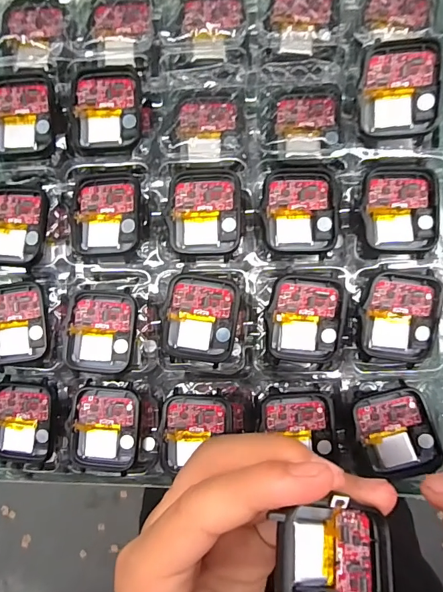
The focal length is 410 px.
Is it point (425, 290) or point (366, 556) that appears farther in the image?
point (425, 290)

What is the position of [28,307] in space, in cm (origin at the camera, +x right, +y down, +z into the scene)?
(-10.5, 0.6, 21.5)

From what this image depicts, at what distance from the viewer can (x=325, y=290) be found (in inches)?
8.48

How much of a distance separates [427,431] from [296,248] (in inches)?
4.46

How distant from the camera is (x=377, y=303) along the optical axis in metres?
0.216

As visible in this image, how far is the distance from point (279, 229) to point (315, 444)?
0.113 meters

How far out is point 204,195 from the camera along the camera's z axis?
224mm

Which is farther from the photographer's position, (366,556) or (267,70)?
(267,70)

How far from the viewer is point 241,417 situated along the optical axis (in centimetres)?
22.6

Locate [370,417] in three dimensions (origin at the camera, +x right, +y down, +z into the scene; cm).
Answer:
(7.6, 6.3, 21.6)

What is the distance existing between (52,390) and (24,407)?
2.0cm

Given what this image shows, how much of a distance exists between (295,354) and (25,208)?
16.3cm

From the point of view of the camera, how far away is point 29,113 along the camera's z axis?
22.8 centimetres

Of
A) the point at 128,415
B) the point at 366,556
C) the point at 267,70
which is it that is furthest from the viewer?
the point at 267,70

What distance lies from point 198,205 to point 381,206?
0.304 feet

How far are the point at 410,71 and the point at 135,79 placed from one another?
0.136 meters

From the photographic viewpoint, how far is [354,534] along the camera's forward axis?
136mm

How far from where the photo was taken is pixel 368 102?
0.230 m

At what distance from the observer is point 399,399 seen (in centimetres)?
21.8

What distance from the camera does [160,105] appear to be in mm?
234

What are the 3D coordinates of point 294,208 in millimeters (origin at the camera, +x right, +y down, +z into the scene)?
(37, -44, 227)

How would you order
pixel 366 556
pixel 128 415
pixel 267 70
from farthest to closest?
pixel 267 70 > pixel 128 415 > pixel 366 556
